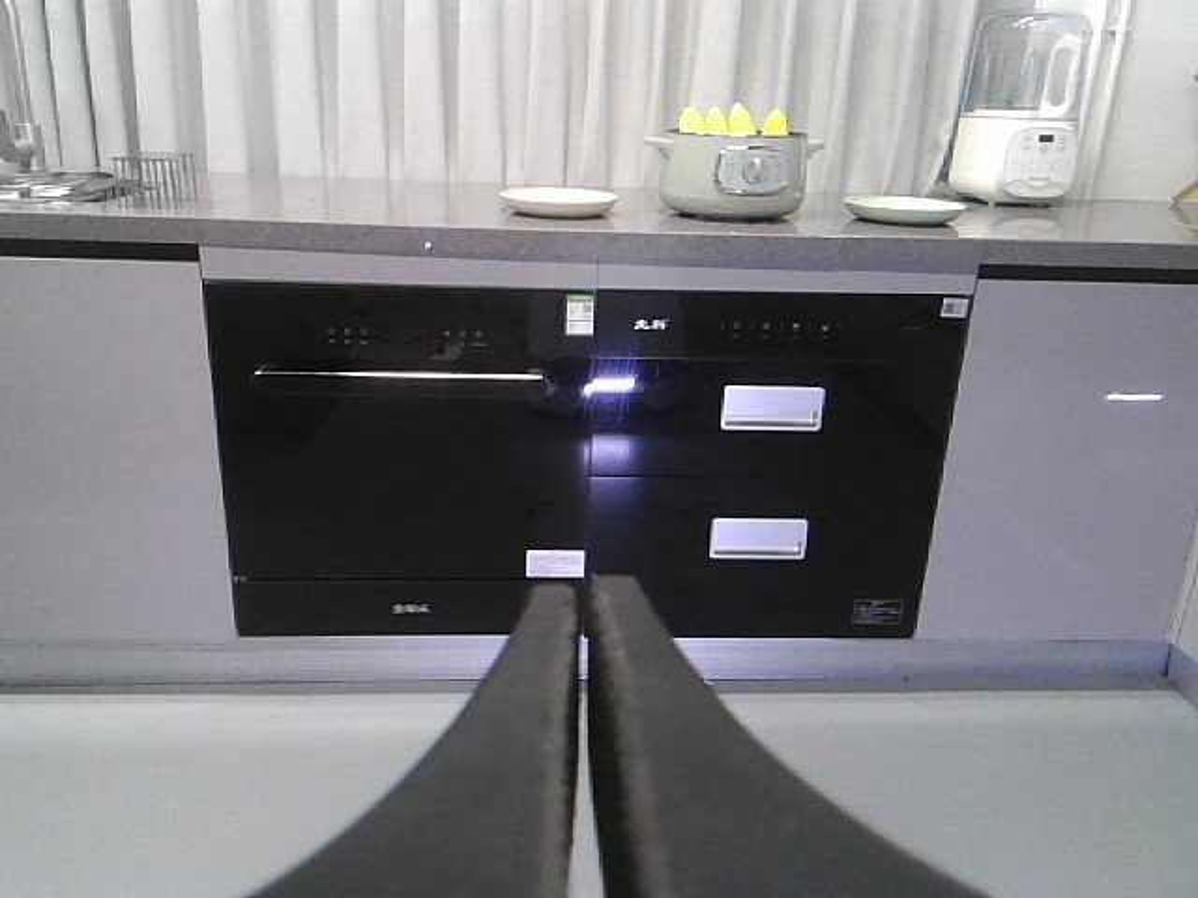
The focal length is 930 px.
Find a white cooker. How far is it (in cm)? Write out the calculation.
Pixel: (1017, 111)
Opposite edges: (963, 98), (1080, 112)
Size in the image = sqrt((1080 - 963)^2 + (112 - 98)^2) = 118 px
True size: about 22.9 cm
Depth = focal length * true size / size in the image = 930 * 22.9 / 118 = 180.5 cm
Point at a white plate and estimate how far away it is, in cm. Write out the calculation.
Pixel: (558, 202)
Opposite edges: (502, 202), (614, 202)
Size in the image = 614 - 502 = 112 px
True size: about 17.9 cm
Depth = focal length * true size / size in the image = 930 * 17.9 / 112 = 148.6 cm
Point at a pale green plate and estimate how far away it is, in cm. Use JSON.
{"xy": [905, 210], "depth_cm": 148.9}
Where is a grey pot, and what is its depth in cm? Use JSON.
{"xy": [736, 176], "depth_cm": 144.3}
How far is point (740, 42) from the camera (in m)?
1.892
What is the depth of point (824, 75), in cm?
191.2
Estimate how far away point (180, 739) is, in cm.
148.2
